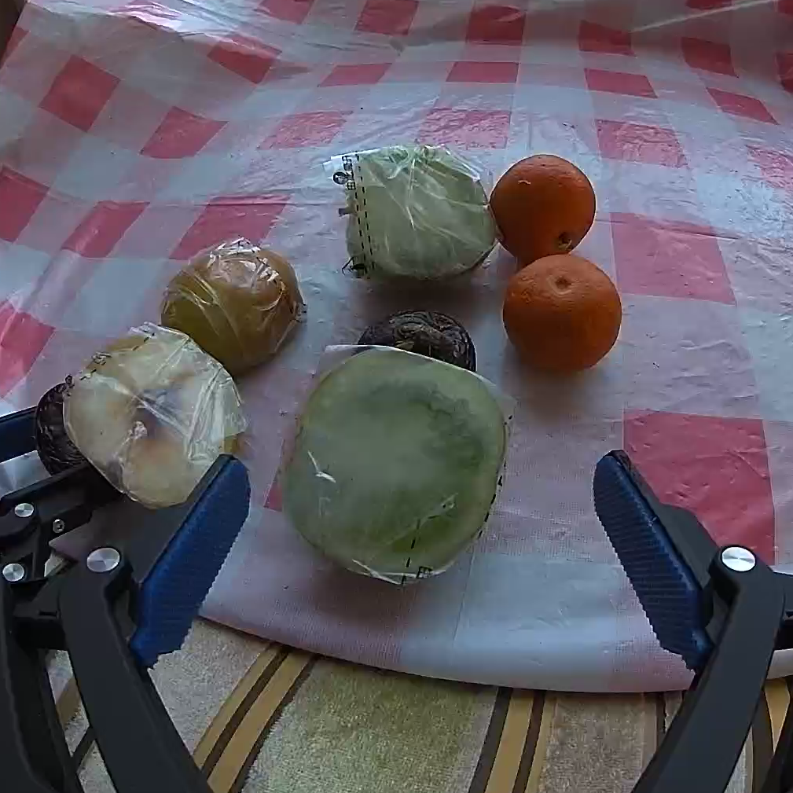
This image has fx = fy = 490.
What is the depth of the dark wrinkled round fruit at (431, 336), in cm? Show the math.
Physical size ~ 3.4 cm
Edges: (375, 323), (473, 346)
Size in the image = sqrt((473 - 375)**2 + (346 - 323)**2) = 101 px
Depth = focal length * physical size / size in the image = 490 * 3.4 / 101 = 16.5 cm
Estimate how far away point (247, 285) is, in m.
0.177
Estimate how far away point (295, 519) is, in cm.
11.7
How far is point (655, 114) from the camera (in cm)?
29.6
